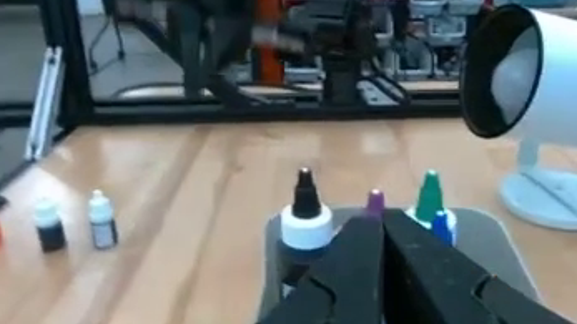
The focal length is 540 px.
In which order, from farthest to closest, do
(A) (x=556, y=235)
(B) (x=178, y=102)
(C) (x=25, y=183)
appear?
(B) (x=178, y=102) > (C) (x=25, y=183) > (A) (x=556, y=235)

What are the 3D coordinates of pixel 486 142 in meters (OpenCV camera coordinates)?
(0.239, -0.024, 0.633)

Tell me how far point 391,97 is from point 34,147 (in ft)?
1.488

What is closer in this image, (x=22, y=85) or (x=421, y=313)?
(x=421, y=313)

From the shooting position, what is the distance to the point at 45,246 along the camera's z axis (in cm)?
45.5

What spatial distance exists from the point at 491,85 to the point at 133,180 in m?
0.371

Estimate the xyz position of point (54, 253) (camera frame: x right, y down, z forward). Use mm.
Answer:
(-189, 74, 455)

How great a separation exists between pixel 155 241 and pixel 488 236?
28.0 cm

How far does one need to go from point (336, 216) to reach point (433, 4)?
76.35 inches

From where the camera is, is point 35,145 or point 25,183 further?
point 35,145

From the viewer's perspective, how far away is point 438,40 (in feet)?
7.012

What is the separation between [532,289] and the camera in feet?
0.826

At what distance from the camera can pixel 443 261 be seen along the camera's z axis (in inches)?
3.11

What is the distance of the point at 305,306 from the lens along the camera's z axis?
0.219 feet

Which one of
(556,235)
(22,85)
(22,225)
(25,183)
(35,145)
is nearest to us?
(556,235)

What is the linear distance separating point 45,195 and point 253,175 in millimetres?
207

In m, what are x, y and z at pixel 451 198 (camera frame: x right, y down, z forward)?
(0.156, 0.035, 0.506)

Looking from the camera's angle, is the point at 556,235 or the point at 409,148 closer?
the point at 556,235

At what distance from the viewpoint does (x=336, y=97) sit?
2.381ft

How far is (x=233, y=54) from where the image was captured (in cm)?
47.5

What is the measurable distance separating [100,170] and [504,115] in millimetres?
425

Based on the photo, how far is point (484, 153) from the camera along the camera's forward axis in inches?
23.67

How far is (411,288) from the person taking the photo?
0.078 meters
